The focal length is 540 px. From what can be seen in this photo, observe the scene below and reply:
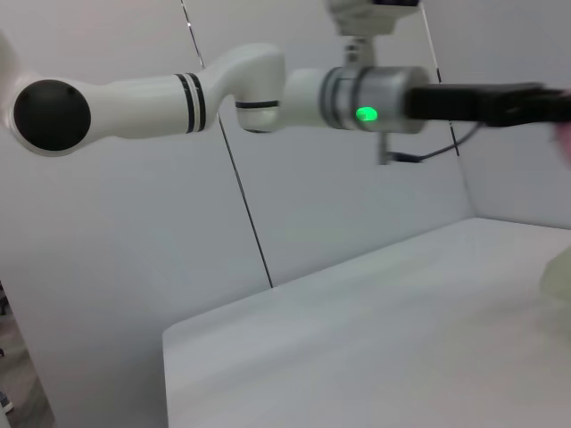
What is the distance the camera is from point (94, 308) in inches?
34.94

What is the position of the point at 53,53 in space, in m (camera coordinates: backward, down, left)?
(-0.840, -0.249, 0.367)

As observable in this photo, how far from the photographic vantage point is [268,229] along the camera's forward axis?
955mm

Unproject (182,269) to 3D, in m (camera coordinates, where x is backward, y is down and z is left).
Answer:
(-0.918, 0.093, 0.185)

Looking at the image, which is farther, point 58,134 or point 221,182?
point 221,182

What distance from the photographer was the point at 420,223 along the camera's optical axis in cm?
100.9

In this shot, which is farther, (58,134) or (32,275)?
(32,275)

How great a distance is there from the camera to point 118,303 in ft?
2.939

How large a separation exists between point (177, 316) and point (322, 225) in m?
0.299

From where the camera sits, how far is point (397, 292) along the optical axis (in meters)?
0.737

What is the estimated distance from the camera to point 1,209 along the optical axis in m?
0.840

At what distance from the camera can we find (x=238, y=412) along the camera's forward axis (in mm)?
525

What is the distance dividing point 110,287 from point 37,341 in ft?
0.450

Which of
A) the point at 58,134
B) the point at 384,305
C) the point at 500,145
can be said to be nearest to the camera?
the point at 58,134

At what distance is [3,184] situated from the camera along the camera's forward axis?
0.837m

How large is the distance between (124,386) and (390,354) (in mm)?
540

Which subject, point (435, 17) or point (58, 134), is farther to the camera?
point (435, 17)

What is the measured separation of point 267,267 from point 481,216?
405 millimetres

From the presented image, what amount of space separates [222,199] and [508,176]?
47.7 centimetres

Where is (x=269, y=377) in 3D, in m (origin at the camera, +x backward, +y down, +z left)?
(-0.582, 0.174, 0.023)

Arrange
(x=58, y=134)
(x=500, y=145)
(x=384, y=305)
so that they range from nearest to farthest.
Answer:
(x=58, y=134) < (x=384, y=305) < (x=500, y=145)

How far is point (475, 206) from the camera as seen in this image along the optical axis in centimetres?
100.5

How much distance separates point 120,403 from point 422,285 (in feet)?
1.775
